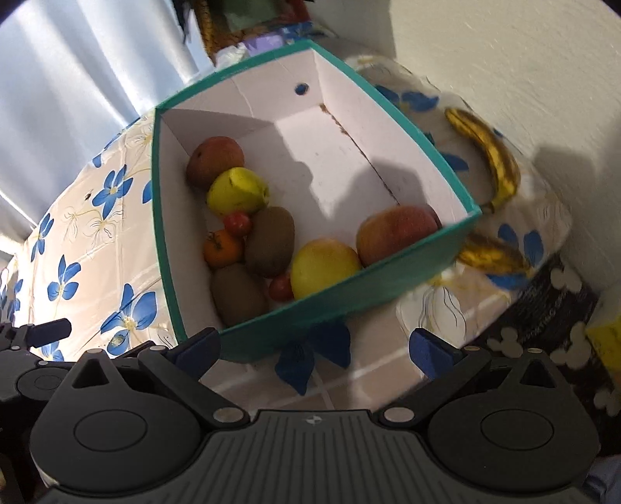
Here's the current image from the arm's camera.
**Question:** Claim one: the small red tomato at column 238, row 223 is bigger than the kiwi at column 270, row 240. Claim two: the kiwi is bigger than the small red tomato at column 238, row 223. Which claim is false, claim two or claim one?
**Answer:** claim one

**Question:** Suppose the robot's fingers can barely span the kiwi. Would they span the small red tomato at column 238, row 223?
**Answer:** yes

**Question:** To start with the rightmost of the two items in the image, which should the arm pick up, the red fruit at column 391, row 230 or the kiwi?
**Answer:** the red fruit

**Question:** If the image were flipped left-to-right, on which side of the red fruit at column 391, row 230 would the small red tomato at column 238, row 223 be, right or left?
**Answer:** right

